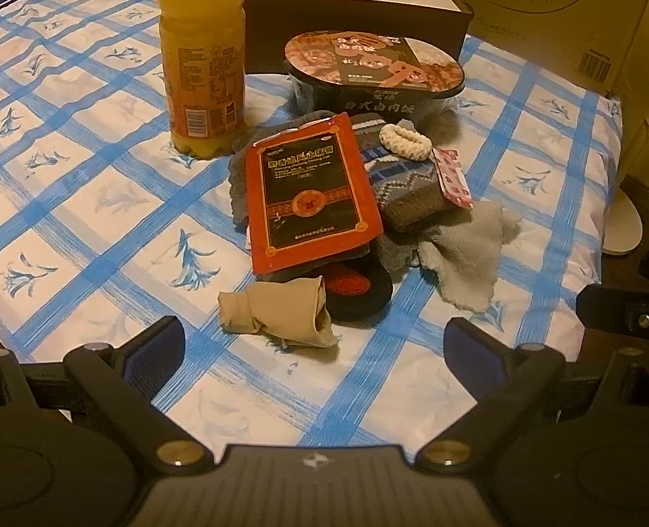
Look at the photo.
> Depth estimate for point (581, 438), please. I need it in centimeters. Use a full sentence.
Point (581, 438) sits 6.1 centimeters from the camera.
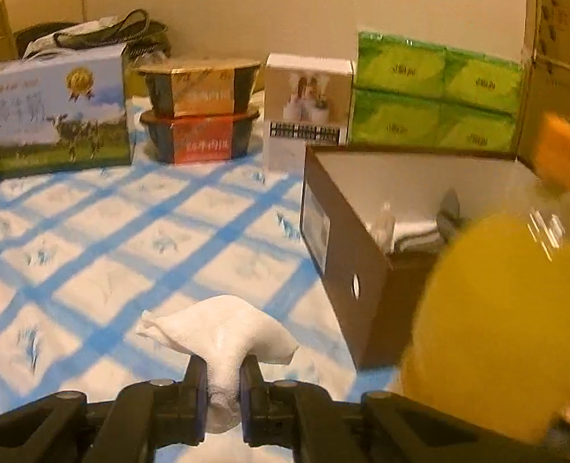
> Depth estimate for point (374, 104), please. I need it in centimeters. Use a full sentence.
Point (374, 104) sits 60.0 centimeters from the camera.
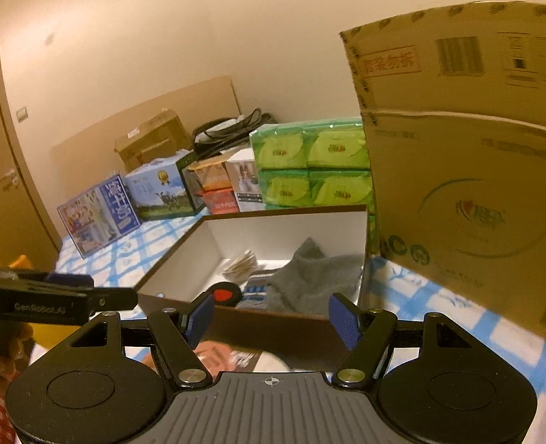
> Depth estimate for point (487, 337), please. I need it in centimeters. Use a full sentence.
Point (487, 337) sits 25.7 centimeters from the camera.
